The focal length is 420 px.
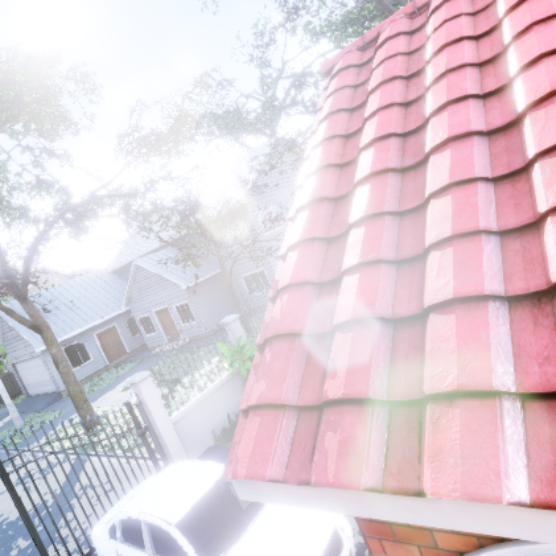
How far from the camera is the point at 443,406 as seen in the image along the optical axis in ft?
5.73

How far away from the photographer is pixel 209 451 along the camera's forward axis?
35.1ft

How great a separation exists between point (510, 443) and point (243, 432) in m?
1.44

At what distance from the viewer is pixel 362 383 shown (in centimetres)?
205

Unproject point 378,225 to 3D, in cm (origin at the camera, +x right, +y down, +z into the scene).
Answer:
(62, -33, 261)

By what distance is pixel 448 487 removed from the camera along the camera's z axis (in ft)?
5.10

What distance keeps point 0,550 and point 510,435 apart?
12.9 metres

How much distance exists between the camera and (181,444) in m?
10.2

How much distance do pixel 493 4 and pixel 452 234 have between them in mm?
2312

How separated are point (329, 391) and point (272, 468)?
0.48 metres

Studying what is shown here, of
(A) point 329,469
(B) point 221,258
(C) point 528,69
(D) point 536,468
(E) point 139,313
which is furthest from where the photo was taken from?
(E) point 139,313

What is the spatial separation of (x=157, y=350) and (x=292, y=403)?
24591 mm

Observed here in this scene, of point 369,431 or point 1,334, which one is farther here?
point 1,334

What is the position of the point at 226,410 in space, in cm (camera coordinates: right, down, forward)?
(-139, 355, 1157)

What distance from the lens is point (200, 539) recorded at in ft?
21.0

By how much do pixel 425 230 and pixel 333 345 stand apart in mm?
825

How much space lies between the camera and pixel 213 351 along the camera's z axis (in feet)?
65.1

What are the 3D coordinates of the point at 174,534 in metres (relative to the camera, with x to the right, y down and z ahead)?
(-1.36, 3.37, 5.70)

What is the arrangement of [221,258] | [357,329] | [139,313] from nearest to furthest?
1. [357,329]
2. [221,258]
3. [139,313]

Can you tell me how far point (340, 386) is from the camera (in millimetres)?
2109

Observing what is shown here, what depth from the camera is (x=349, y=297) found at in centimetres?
241

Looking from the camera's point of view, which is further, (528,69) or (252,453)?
(528,69)

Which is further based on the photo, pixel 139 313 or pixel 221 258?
pixel 139 313
